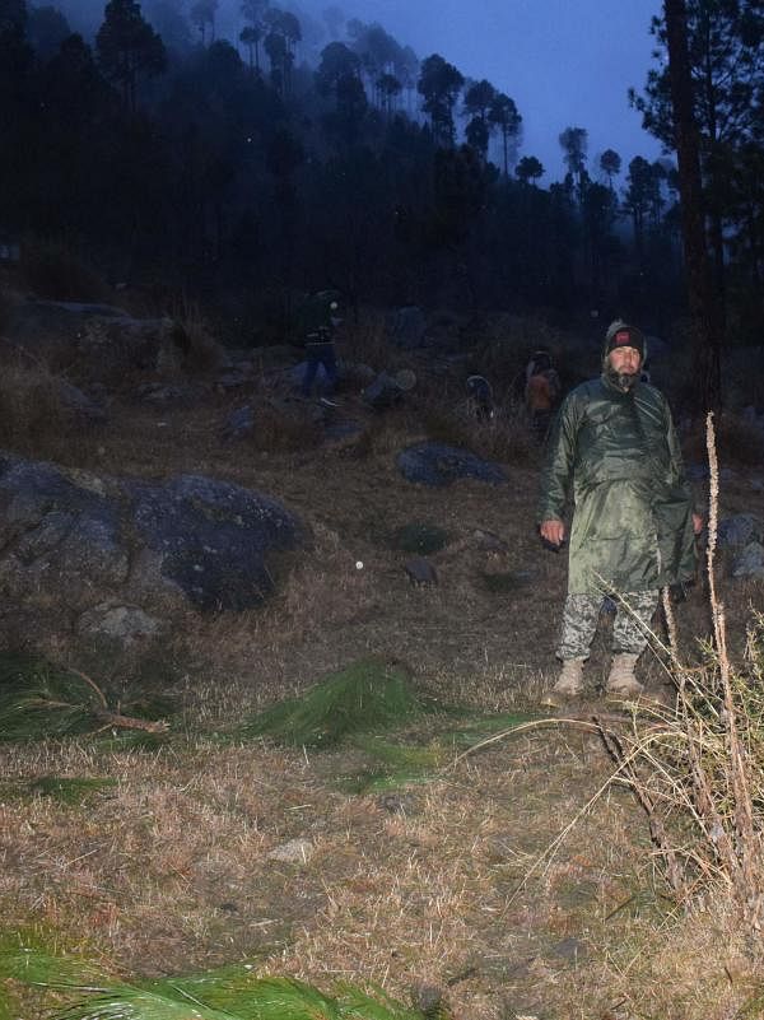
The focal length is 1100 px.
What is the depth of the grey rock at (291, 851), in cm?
360.9
